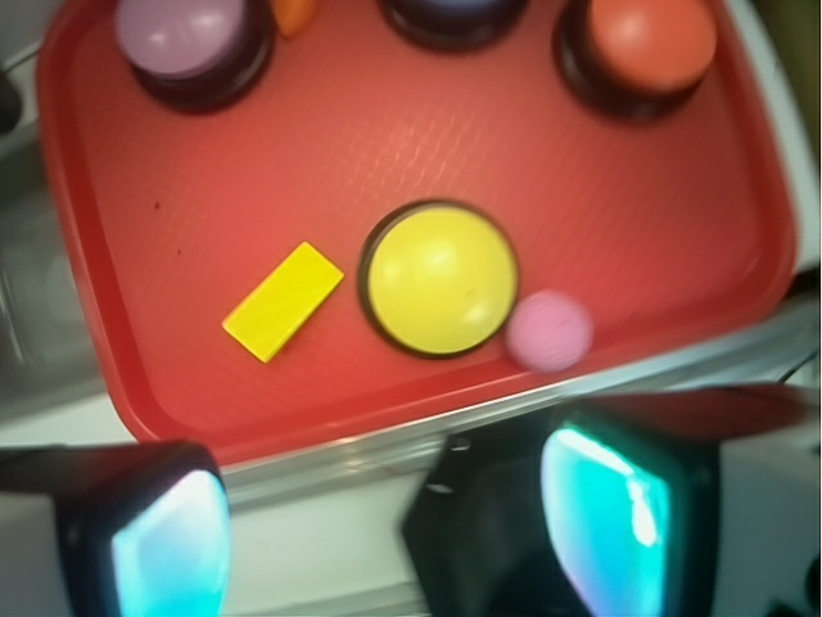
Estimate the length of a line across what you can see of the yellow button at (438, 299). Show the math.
Physical size ≈ 7.9 cm
Opposite edges: (438, 201), (438, 357)
Apparent size = 357 - 201 = 156 px
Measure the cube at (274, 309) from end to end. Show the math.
Physical size ≈ 6.4 cm
Opposite edges: (242, 345), (324, 256)
Apparent size = √((324 - 242)² + (345 - 256)²) = 121 px
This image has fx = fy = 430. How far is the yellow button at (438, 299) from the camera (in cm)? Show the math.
Distance from the camera = focal length · physical size / apparent size = 430 · 7.9 / 156 = 21.8 cm
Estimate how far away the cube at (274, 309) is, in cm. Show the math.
Distance from the camera = focal length · physical size / apparent size = 430 · 6.4 / 121 = 22.7 cm
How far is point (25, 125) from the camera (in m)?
0.24
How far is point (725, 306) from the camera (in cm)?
23.0
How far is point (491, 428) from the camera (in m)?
0.23
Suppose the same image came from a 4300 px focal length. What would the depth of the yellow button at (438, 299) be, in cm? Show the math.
Distance from the camera = focal length · physical size / apparent size = 4300 · 7.9 / 156 = 217.8 cm
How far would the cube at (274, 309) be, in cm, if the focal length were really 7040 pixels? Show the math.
Distance from the camera = focal length · physical size / apparent size = 7040 · 6.4 / 121 = 372.4 cm
